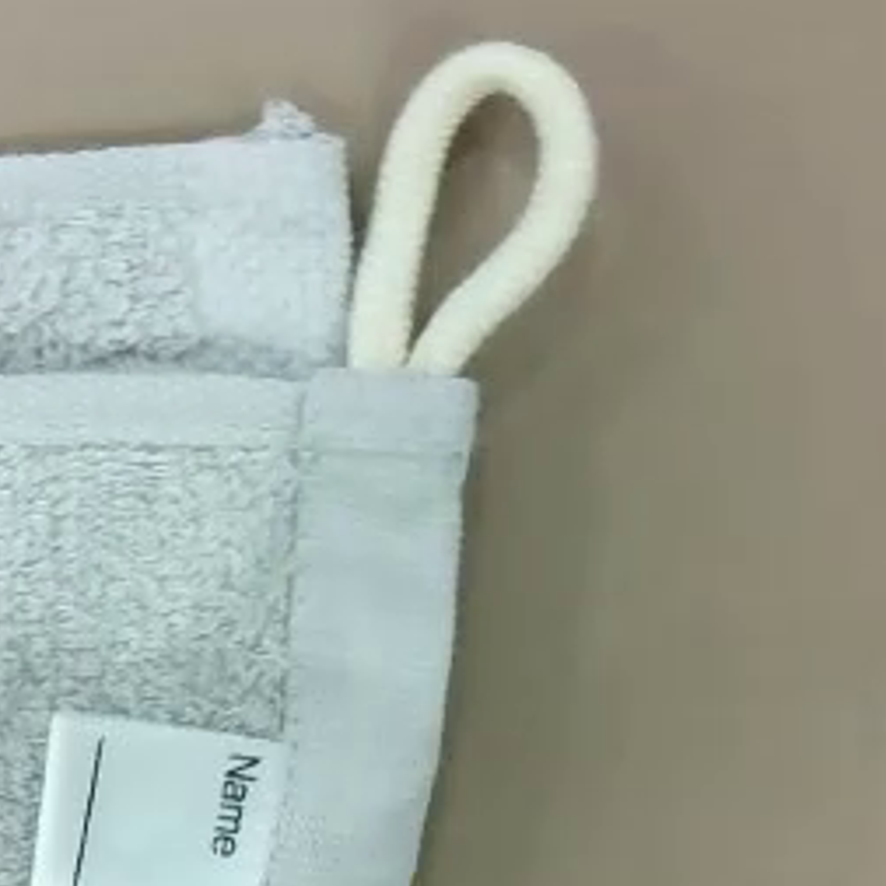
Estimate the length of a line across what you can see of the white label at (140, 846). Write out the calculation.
Actual span ≈ 2.6 cm
Endpoints: (39, 831), (264, 866)
Span in the image = sqrt((264 - 39)^2 + (866 - 831)^2) = 228 px
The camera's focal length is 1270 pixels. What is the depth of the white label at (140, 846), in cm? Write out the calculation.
Distance from the camera = focal length * actual span / span in the image = 1270 * 2.6 / 228 = 14.5 cm
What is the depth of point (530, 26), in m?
0.12
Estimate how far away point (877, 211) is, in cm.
12.2
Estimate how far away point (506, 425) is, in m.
0.13
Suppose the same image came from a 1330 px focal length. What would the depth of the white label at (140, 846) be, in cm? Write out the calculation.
Distance from the camera = focal length * actual span / span in the image = 1330 * 2.6 / 228 = 15.2 cm
